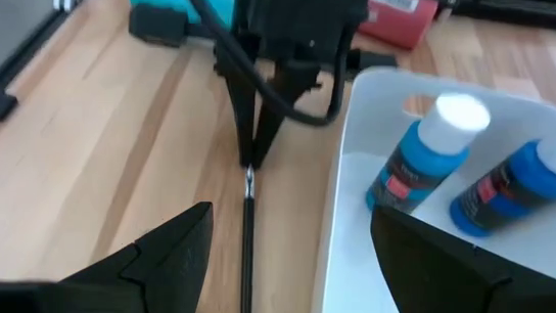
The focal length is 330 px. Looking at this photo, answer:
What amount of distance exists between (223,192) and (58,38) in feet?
0.792

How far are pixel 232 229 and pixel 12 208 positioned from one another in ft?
0.498

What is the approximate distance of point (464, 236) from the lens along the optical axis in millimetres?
241

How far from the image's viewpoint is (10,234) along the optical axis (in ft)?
0.675

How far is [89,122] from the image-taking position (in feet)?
0.869

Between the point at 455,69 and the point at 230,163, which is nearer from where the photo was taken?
the point at 230,163

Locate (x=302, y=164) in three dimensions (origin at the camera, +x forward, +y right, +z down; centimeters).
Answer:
(26.6, 1.9, 0.6)

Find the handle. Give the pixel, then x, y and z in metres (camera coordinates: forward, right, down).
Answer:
(246,261), at (0.212, -0.020, 0.068)

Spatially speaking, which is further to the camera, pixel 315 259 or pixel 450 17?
pixel 450 17

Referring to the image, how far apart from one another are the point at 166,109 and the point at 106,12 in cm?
16.0

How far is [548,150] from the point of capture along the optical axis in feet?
0.590

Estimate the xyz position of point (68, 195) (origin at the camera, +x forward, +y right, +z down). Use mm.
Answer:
(226, -149, 28)

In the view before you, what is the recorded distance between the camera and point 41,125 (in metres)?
0.257

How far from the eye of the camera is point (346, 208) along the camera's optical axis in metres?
0.245

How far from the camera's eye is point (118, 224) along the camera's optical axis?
21.9 centimetres

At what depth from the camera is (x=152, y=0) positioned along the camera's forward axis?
31.8cm

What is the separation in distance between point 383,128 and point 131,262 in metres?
0.218
